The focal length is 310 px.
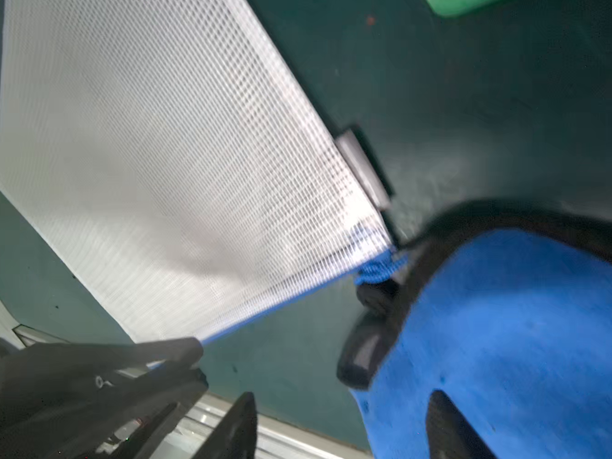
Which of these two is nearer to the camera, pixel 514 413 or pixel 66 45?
pixel 514 413

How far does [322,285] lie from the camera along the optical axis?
180 millimetres

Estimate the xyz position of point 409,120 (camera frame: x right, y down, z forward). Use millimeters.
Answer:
(42, -41, 122)

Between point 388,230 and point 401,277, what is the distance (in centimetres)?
2.3

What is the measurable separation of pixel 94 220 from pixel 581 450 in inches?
13.52

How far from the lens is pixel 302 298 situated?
0.193 metres

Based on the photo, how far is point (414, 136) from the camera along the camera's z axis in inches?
4.86

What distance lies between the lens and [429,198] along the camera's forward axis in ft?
0.425

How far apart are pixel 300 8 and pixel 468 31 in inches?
2.57

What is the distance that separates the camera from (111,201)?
0.254 meters

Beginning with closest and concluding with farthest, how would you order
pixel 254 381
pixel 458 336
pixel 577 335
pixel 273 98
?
pixel 577 335 → pixel 458 336 → pixel 273 98 → pixel 254 381

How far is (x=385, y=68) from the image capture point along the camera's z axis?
0.390 ft

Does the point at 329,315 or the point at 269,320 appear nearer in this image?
the point at 329,315

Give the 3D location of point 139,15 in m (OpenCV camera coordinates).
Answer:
(-0.083, -0.100, 0.165)

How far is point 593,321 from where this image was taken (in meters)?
0.096

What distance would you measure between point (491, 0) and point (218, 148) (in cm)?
13.6

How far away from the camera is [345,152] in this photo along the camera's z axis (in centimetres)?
14.0

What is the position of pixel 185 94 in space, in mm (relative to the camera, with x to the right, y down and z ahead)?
(-63, -66, 171)

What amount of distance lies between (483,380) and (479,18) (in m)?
0.126

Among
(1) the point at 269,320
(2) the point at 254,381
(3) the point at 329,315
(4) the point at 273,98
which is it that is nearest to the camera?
(4) the point at 273,98

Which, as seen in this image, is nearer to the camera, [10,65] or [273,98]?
[273,98]

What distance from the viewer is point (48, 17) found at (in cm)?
20.1

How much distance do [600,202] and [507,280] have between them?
0.130ft
